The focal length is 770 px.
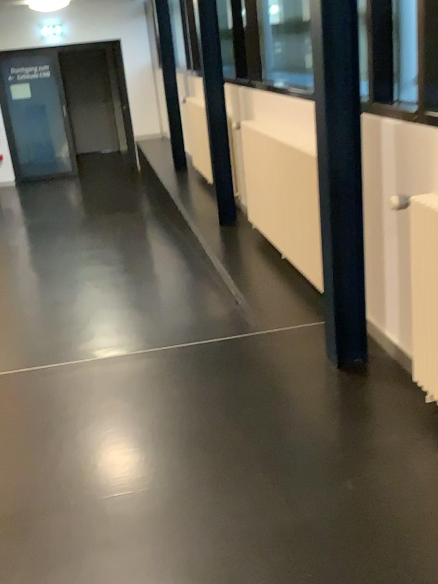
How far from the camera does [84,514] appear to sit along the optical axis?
254 cm

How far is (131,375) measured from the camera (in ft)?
11.8

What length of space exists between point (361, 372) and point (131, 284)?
1.99 meters

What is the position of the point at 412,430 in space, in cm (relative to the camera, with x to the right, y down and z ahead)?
(72, 51, 283)

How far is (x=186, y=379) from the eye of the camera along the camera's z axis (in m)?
3.51

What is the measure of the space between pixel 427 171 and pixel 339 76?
0.55 metres

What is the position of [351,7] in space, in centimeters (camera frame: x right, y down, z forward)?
(53, -115, 320)

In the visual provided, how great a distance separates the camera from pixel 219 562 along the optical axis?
7.33 feet

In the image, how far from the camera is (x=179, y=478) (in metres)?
2.71

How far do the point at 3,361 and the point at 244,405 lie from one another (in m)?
1.44

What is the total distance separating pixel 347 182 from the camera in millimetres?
3308

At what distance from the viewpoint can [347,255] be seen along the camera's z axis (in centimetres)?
341

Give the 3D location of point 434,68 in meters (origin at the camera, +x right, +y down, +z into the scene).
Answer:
(0.80, -0.83, 2.91)

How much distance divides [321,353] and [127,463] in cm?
119

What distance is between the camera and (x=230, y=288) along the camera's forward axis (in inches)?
182

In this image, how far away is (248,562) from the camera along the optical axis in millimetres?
2218
